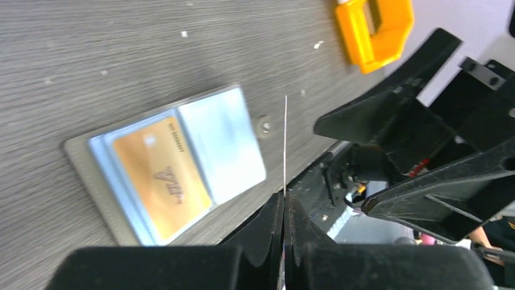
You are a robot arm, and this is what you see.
Prompt: What's the camera depth reading for the orange-tan card?
Response: 22.0 centimeters

Prompt: Please work out how wide the orange-tan card is.
Response: 5.2 centimeters

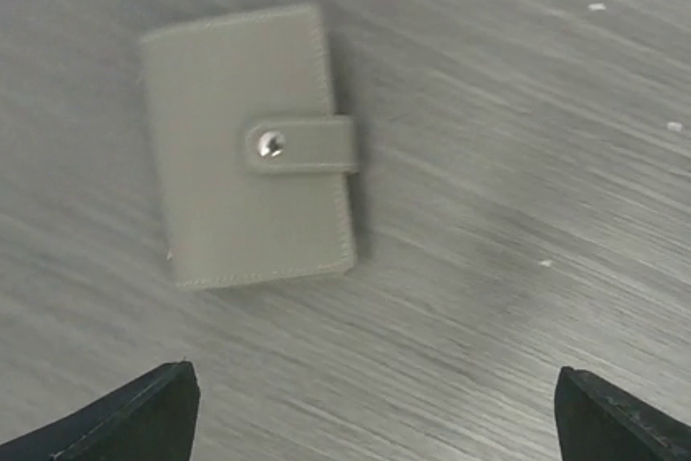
Prompt: What's the camera depth reading for the grey folding card holder?
Response: 27.2 centimeters

Prompt: Please work out how wide the grey folding card holder is.
Response: 8.2 centimeters

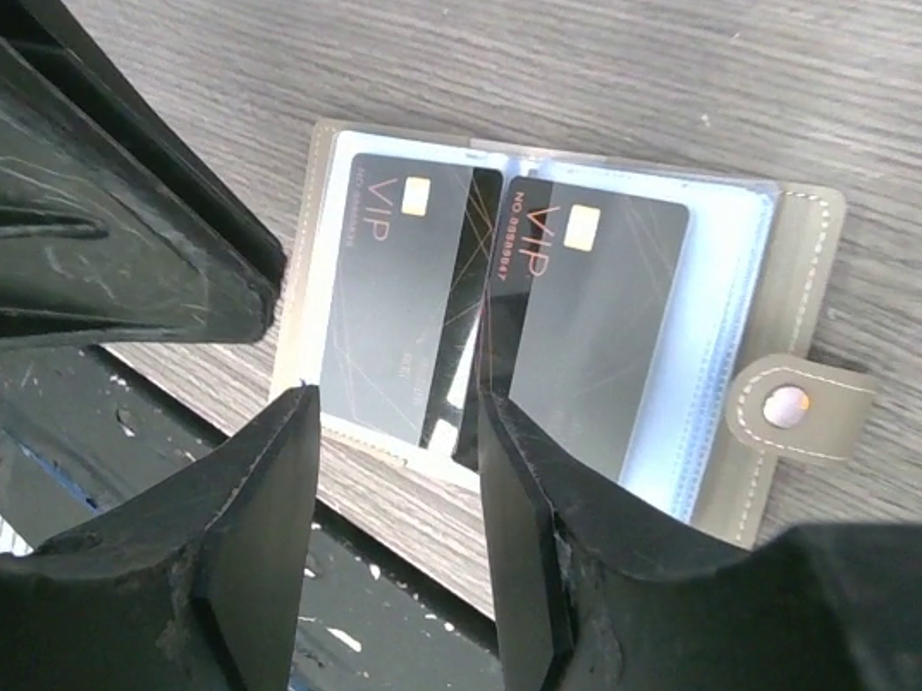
Prompt: What's the camera depth reading for the dark card at (415, 246)?
Response: 22.6 centimeters

